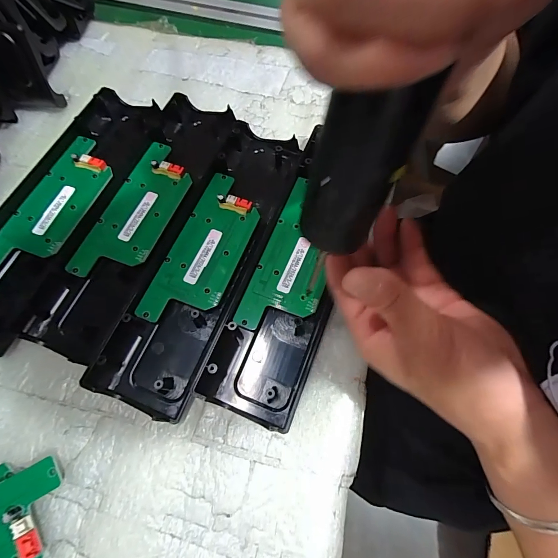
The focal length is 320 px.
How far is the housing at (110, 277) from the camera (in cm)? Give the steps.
Edges: (178, 93), (83, 366)
True size ≈ 24.1 cm
Size in the image = √((178 - 83)² + (366 - 93)²) = 289 px
Depth = focal length · true size / size in the image = 320 · 24.1 / 289 = 26.7 cm
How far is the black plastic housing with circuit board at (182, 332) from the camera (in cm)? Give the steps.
Edges: (292, 139), (132, 407)
True size ≈ 24.8 cm
Size in the image = √((292 - 132)² + (407 - 139)²) = 312 px
Depth = focal length · true size / size in the image = 320 · 24.8 / 312 = 25.4 cm
